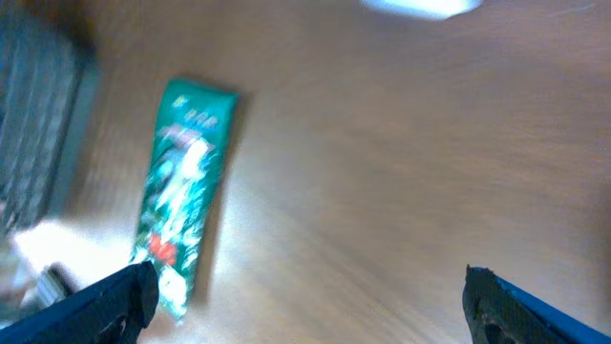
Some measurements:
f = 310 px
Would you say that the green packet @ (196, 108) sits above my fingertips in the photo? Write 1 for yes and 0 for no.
1.
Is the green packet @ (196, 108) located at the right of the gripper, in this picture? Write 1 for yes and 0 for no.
0
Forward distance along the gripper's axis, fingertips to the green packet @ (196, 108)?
That'd be 31.3 cm.
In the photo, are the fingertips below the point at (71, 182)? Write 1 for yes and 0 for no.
1.
